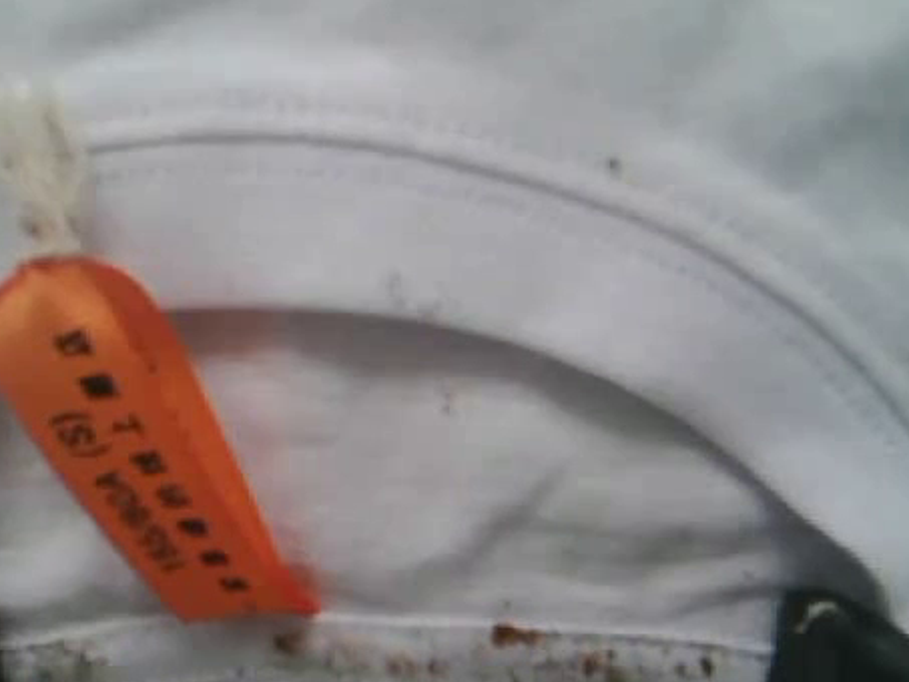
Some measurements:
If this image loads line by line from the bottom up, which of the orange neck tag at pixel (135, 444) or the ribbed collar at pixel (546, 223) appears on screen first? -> the orange neck tag
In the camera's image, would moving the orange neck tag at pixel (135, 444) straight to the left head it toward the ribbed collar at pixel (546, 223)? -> no
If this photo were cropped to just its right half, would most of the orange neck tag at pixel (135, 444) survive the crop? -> no
